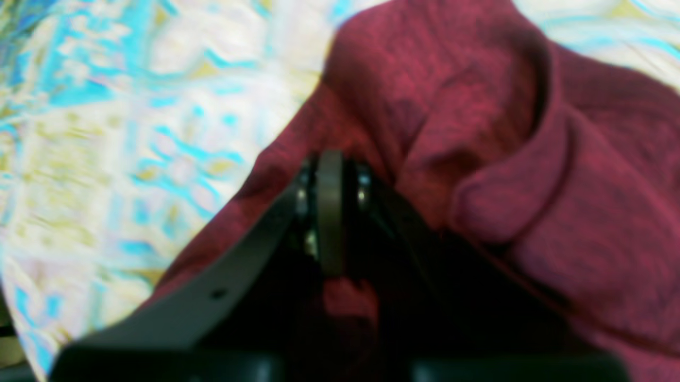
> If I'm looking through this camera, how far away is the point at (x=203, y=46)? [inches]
Approximately 6.9 in
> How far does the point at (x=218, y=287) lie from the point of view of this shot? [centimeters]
Approximately 5.8 cm
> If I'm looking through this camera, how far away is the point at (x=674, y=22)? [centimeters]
Approximately 12.0 cm
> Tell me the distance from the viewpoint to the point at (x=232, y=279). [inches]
Approximately 2.4 in
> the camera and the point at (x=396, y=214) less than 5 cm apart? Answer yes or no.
No
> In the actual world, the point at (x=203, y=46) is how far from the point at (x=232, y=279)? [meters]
Approximately 0.168 m
